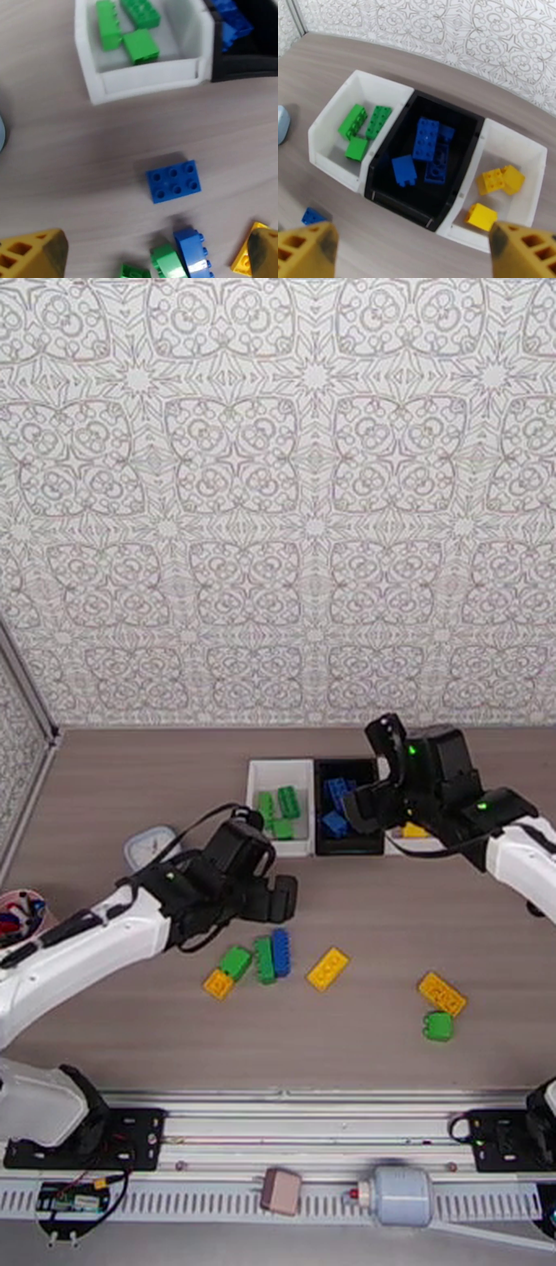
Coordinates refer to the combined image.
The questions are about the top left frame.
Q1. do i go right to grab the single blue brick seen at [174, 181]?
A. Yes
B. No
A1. A.

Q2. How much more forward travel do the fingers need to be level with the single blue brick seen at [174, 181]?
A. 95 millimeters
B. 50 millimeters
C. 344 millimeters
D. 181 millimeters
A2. A.

